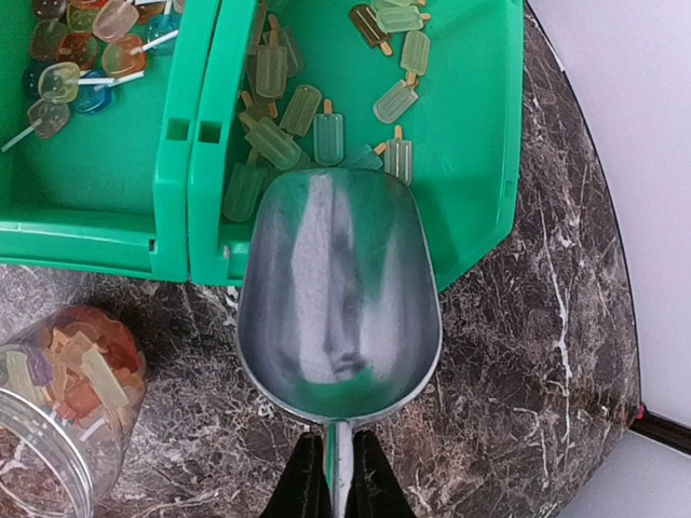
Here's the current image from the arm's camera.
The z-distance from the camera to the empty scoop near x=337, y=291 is 4.2 inches.
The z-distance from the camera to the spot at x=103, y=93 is 5.5 inches.
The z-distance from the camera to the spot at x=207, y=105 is 3.8 inches.
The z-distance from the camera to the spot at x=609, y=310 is 13.2 inches.
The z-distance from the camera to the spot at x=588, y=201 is 12.1 inches.
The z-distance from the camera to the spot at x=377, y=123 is 7.5 inches.
